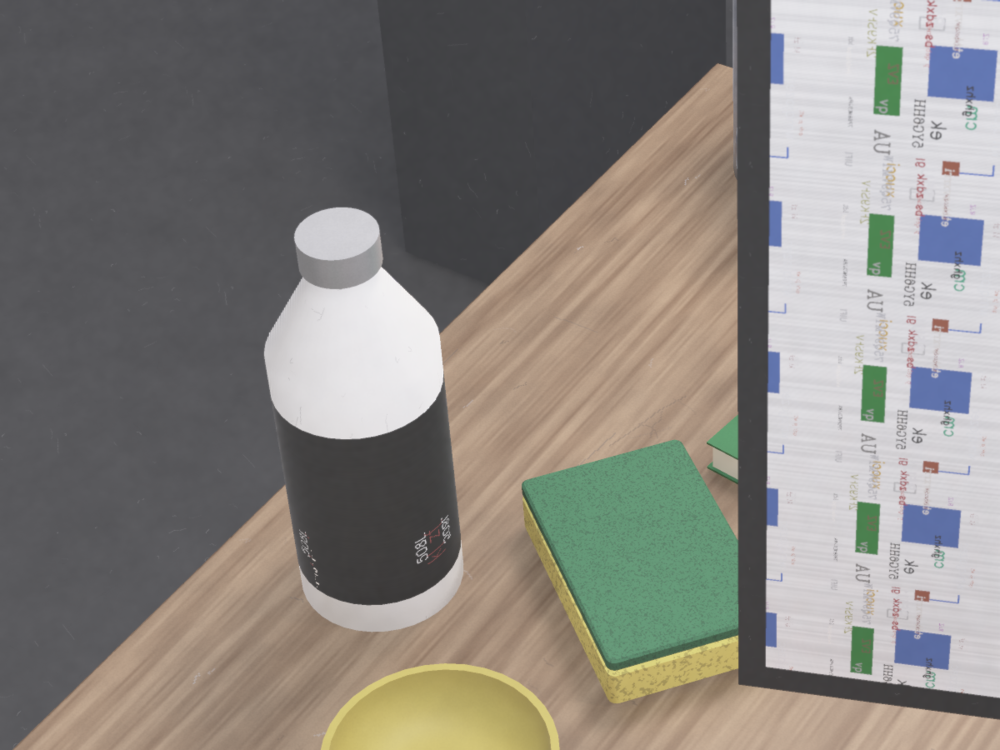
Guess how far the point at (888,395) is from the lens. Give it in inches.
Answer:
roughly 28.4 in
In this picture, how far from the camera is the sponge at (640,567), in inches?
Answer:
roughly 37.6 in
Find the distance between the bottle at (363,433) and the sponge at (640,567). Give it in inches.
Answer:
roughly 4.9 in
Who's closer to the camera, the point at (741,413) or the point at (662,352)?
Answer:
the point at (741,413)
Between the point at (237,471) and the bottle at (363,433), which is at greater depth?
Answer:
the point at (237,471)
